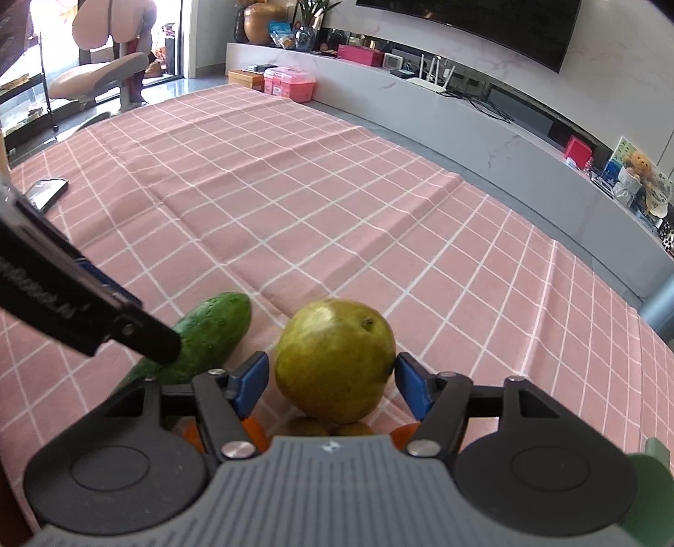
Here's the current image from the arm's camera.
Depth estimate for point (423,304), please. [metres] No need to be exact.
0.24 meters
Determine whether point (181,48) is located at a distance greater than 0.8 meters from the camera.
yes
Point (423,304) from point (527,155), distance? [metres] No need to be exact.
1.38 meters
I'd like the distance from the camera to point (83,369). [metres] No need to be exact.
0.15 meters
Point (527,155) — depth? [metres] No need to be exact.
1.17 meters
Roughly how much farther back than point (152,120) is point (267,38)? [metres] No need to be exact.
1.30 meters
What's the range from the camera to point (378,248)? [metres] No need to be exact.
0.27 meters
